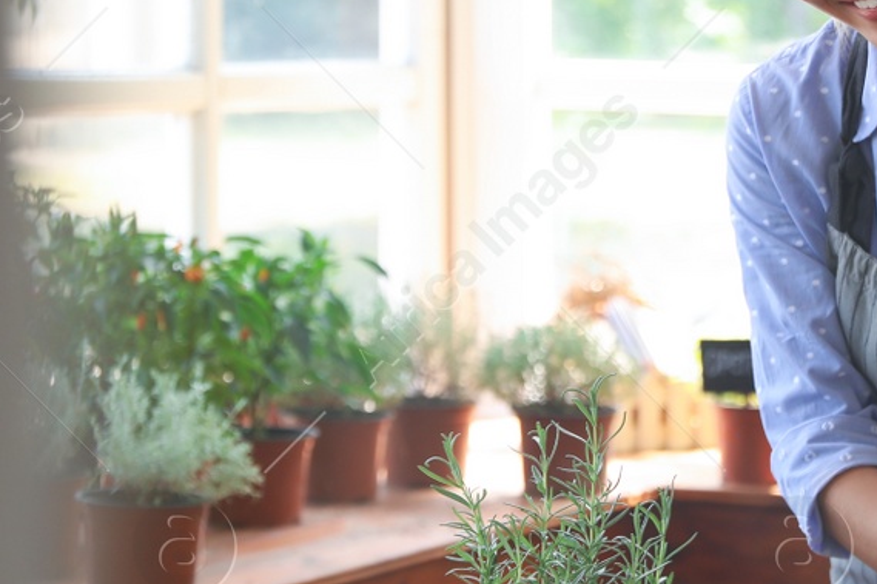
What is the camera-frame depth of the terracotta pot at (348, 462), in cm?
282.6
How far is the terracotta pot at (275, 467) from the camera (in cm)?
266.8
